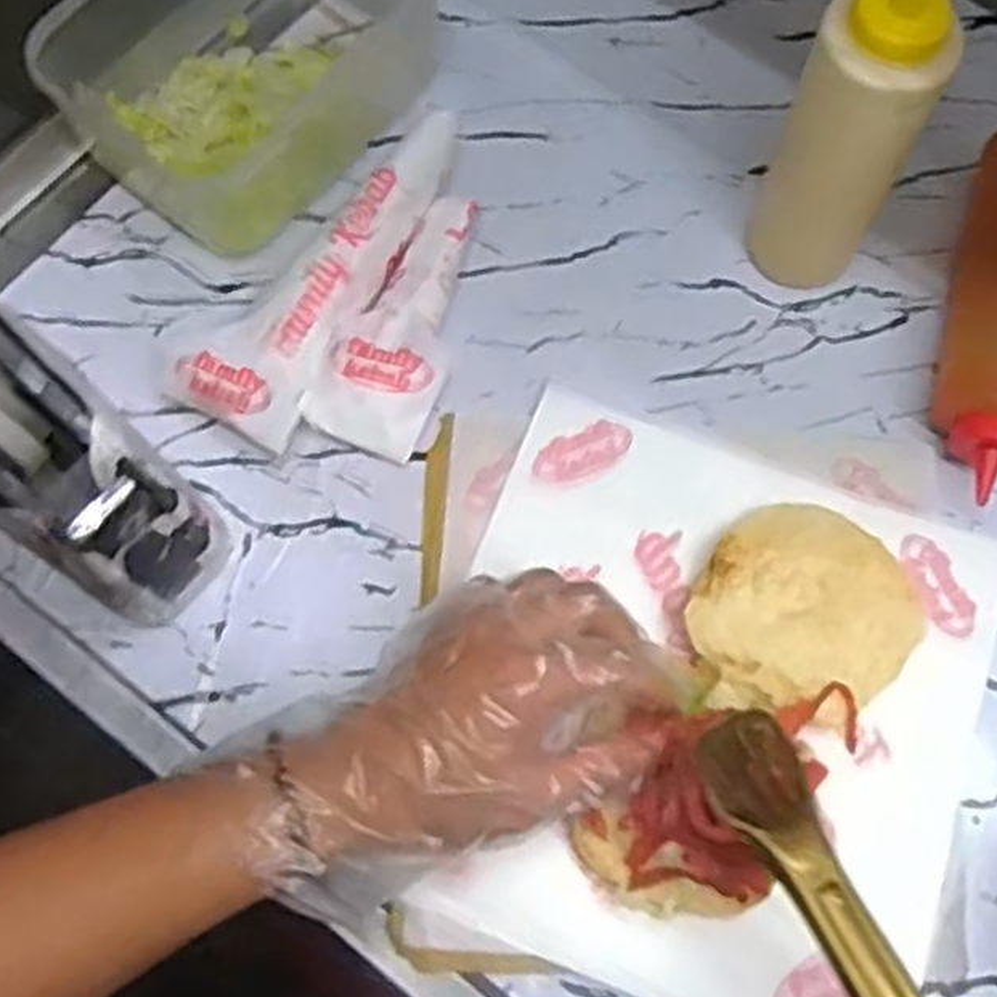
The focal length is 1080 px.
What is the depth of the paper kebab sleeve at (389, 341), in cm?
56.7
